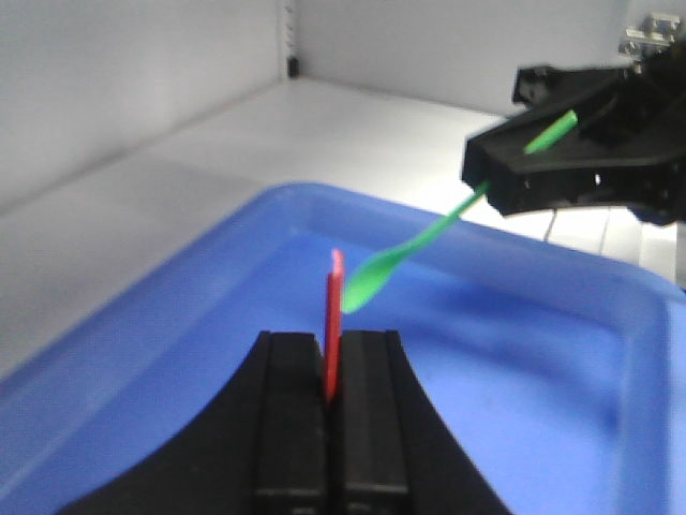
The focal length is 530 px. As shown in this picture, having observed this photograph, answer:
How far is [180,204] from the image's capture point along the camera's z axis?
43.3cm

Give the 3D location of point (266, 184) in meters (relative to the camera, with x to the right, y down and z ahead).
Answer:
(-0.057, -0.044, 0.463)

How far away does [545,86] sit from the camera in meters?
0.27

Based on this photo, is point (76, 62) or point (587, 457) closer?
point (587, 457)

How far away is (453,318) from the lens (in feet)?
1.01

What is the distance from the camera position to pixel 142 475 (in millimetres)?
66

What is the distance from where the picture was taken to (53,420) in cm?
23.8

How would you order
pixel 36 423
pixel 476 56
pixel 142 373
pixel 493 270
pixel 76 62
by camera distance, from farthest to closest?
pixel 476 56 → pixel 76 62 → pixel 493 270 → pixel 142 373 → pixel 36 423

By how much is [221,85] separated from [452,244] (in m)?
0.36

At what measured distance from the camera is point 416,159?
1.661 ft

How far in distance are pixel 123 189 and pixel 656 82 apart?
39.1cm

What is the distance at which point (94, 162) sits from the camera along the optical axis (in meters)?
0.46

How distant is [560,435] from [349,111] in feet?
1.46

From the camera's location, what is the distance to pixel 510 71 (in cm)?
55.6

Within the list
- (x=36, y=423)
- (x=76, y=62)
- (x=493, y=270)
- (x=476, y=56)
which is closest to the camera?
(x=36, y=423)

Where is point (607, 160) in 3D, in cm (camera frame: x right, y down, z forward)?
(10.4, -2.8, 20.1)

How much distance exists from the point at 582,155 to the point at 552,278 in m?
0.12

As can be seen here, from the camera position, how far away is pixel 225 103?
592 millimetres

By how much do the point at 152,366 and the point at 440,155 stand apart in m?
0.34

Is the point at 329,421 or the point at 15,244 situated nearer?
the point at 329,421

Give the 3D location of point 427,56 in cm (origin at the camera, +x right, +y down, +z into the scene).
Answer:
(10.6, -19.7, 58.9)
